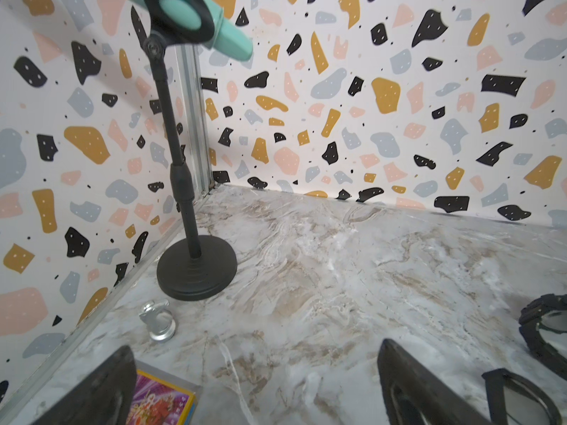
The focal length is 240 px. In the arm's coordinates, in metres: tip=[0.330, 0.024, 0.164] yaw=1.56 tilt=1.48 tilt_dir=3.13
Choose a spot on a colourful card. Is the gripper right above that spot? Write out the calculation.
Colourful card: at (162, 401)
Where the gripper would land: below the image
Error right in the image ≈ -0.083 m
Error up in the image ≈ 0.047 m
Image right, in the arm's axes = (cos(yaw), sin(yaw)) = (cos(1.56), sin(1.56)) = (0.011, 1.000)
Image up, in the arm's axes = (-sin(yaw), cos(yaw)) = (-1.000, 0.011)
Move = error right × image right + error up × image up = -0.083 × (0.011, 1.000) + 0.047 × (-1.000, 0.011) = (-0.048, -0.082) m
Target = tip + move = (0.330, 0.024) + (-0.048, -0.082) = (0.282, -0.058) m
Length of the move = √((-0.048)² + (-0.082)²) = 0.095 m
Lined up (within 0.02 m)? 0.095 ≥ 0.02, so no
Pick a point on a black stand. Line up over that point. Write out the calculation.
Black stand: at (197, 272)
Where the gripper would land: below the image
Error right in the image ≈ -0.076 m
Error up in the image ≈ 0.188 m
Image right, in the arm's axes = (cos(yaw), sin(yaw)) = (cos(1.56), sin(1.56)) = (0.011, 1.000)
Image up, in the arm's axes = (-sin(yaw), cos(yaw)) = (-1.000, 0.011)
Move = error right × image right + error up × image up = -0.076 × (0.011, 1.000) + 0.188 × (-1.000, 0.011) = (-0.189, -0.074) m
Target = tip + move = (0.330, 0.024) + (-0.189, -0.074) = (0.141, -0.050) m
Length of the move = √((-0.189)² + (-0.074)²) = 0.203 m
Lined up before moving (within 0.02 m)? 0.203 ≥ 0.02, so no
